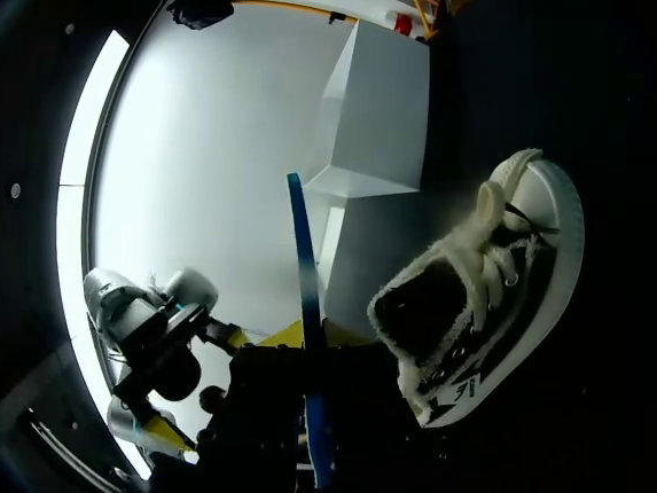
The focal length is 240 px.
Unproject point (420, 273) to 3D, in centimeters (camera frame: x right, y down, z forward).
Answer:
(6.3, 1.9, 15.8)

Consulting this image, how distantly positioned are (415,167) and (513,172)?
8.93 inches

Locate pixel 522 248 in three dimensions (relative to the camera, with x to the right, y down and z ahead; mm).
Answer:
(114, 3, 108)

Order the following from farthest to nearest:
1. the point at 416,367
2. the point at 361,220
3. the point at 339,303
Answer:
1. the point at 339,303
2. the point at 361,220
3. the point at 416,367

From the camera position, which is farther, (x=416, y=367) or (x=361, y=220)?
(x=361, y=220)

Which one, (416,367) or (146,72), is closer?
(416,367)

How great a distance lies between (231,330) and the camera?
0.190 m

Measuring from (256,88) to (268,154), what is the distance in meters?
0.486

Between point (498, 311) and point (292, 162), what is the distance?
150.6 cm

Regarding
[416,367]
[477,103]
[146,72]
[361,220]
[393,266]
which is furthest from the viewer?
[146,72]

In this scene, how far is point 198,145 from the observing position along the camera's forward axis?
131.4cm

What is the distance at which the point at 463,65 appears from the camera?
0.225 m

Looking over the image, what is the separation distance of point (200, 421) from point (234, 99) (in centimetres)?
266.4

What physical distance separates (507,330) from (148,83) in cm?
215.2

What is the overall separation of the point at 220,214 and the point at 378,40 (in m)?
1.391

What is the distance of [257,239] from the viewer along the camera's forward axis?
4.960 ft

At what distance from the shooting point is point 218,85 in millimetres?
1252

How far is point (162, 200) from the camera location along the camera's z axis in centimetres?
132.5

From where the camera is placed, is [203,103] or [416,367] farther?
[203,103]

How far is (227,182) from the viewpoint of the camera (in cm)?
140.5

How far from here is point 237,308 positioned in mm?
1566

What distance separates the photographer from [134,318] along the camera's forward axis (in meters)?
0.180

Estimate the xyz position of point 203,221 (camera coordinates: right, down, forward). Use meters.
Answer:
(-0.805, -0.154, 1.416)
